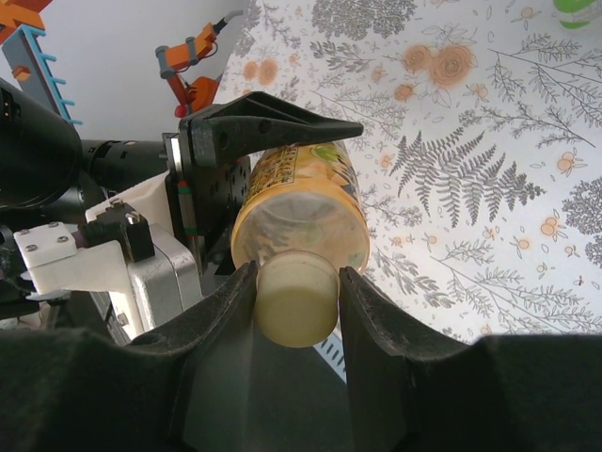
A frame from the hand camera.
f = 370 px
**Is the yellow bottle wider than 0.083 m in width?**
no

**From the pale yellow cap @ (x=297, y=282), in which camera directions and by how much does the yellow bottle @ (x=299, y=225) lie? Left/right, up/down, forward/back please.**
0.000 m to the right, 0.020 m up and 0.033 m forward

